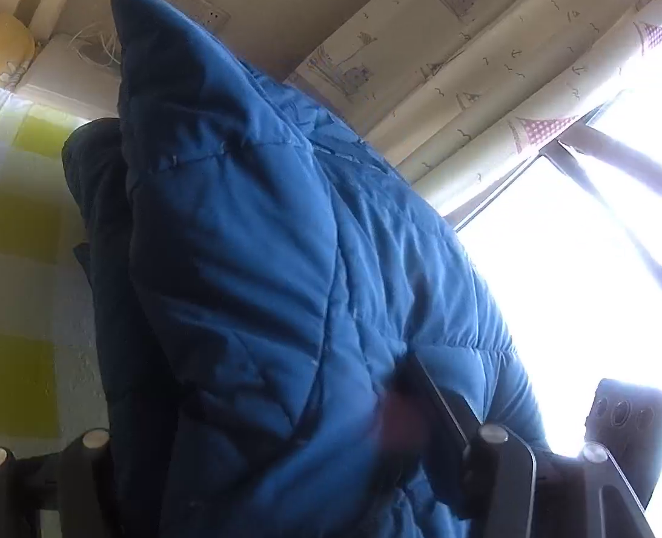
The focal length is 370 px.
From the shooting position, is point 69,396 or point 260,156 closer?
point 260,156

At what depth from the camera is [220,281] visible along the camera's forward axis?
7.7 cm

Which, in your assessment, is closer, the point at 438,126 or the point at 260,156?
the point at 260,156

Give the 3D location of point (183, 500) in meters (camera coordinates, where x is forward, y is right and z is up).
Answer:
(0.063, -0.030, -0.049)

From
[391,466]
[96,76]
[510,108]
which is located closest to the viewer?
[391,466]

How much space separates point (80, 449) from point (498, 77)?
77.4 centimetres

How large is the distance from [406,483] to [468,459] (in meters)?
0.024

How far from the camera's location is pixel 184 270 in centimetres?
7.6

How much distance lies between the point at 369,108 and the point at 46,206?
0.790 metres

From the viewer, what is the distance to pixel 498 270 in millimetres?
1032

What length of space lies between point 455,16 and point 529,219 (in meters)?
0.597

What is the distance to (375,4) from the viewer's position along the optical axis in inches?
30.70

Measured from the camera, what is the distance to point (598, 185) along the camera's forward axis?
82.0cm

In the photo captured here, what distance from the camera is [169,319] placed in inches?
3.00

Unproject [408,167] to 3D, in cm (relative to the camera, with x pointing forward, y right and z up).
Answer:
(63.3, 13.8, 17.7)

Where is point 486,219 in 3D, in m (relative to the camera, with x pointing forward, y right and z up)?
(1.081, 0.480, 0.150)

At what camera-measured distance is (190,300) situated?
0.250 ft

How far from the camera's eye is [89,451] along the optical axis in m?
0.064

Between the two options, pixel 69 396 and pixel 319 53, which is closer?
pixel 69 396

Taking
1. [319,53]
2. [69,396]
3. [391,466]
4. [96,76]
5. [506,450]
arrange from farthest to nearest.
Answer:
[319,53] → [96,76] → [69,396] → [391,466] → [506,450]

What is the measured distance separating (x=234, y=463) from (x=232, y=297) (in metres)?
0.036

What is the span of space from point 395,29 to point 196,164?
920 millimetres

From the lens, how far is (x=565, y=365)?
81.4 cm
